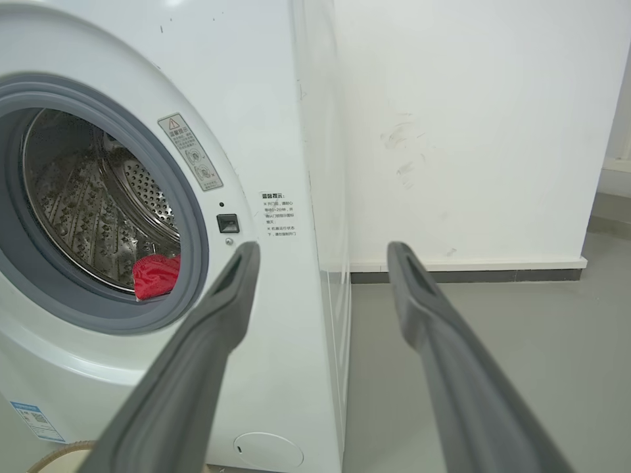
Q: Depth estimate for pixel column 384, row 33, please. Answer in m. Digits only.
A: 0.777
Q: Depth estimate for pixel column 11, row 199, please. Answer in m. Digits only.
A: 0.468
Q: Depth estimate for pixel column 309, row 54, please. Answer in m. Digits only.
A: 0.316
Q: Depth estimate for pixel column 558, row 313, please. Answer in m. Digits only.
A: 0.846
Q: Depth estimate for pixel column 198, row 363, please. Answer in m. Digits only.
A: 0.071
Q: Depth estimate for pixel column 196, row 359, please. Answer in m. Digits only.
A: 0.072
